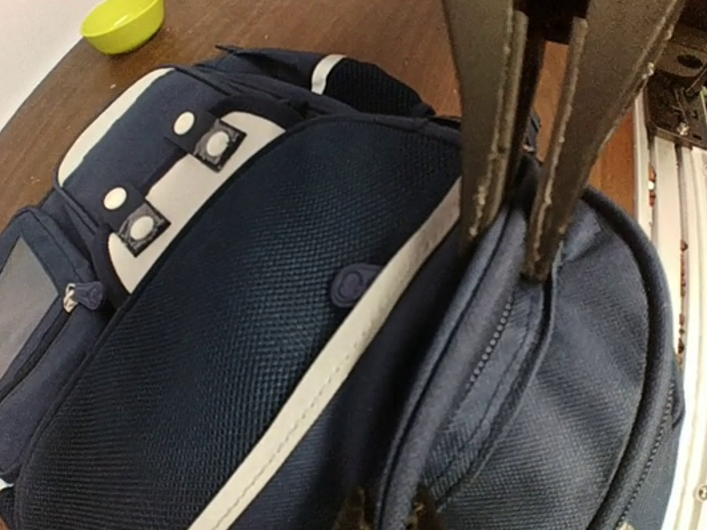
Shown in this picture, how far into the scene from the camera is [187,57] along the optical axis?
441 mm

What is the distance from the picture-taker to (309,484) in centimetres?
9.9

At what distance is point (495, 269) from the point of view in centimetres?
9.0

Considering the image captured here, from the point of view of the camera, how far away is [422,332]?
10.3cm

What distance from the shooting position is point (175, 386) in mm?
130

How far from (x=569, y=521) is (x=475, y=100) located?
8.9cm

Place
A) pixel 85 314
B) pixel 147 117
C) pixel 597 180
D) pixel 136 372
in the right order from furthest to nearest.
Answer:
pixel 597 180, pixel 147 117, pixel 85 314, pixel 136 372

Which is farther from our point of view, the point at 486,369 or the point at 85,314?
the point at 85,314

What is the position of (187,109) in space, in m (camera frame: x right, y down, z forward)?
(-0.097, -0.089, 0.238)

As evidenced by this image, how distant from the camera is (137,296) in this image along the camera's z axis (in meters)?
0.155

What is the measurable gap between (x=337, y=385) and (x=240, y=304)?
0.142 feet

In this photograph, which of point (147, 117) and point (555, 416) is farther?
point (147, 117)

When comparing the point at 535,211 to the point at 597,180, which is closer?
the point at 535,211

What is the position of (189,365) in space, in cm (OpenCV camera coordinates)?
(-5.1, 3.1, 13.1)

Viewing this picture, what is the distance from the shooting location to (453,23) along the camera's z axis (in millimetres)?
79

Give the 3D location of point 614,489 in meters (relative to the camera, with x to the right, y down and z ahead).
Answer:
(0.054, 0.047, 0.074)

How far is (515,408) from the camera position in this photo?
0.087 m

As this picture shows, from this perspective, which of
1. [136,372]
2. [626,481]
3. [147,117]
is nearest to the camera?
[626,481]

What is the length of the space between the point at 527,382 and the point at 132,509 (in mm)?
120

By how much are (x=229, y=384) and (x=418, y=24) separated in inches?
17.08

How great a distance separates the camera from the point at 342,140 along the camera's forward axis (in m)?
0.144

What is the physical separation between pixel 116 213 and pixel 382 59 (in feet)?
0.972

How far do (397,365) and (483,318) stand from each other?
2.5 cm
